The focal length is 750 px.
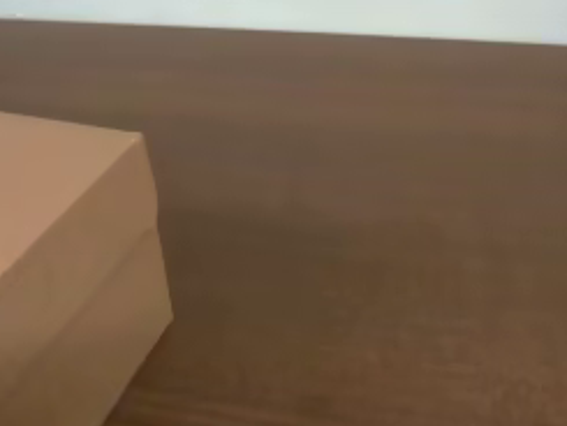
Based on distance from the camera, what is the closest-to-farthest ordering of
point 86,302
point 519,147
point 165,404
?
point 86,302, point 165,404, point 519,147

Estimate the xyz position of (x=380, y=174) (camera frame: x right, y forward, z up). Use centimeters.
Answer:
(5.8, 44.3, 2.3)

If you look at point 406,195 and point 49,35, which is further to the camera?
point 49,35

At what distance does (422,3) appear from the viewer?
1.938 ft

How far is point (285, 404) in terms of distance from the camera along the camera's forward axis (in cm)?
31.0

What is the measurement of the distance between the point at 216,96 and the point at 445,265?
232mm

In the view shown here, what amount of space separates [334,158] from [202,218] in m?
0.095

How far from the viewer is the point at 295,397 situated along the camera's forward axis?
0.313m

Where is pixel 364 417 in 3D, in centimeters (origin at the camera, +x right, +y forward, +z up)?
(3.3, 30.3, -8.2)

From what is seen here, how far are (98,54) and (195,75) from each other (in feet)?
0.303

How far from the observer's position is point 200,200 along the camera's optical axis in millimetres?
430

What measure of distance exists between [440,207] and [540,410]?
0.142m

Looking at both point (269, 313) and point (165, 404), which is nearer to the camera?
point (165, 404)

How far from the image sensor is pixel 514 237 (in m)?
0.391

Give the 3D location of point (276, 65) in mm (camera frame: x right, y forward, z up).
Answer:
(-5, 572, 113)

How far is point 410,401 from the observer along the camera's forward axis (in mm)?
308

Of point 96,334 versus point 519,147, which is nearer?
point 96,334

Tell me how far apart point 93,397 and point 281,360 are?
0.081 meters

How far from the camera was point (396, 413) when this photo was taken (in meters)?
0.304

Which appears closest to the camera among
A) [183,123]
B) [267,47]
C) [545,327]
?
[545,327]

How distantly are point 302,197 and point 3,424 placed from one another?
225mm

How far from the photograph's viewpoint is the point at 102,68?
0.577 metres

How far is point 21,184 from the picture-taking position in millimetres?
266
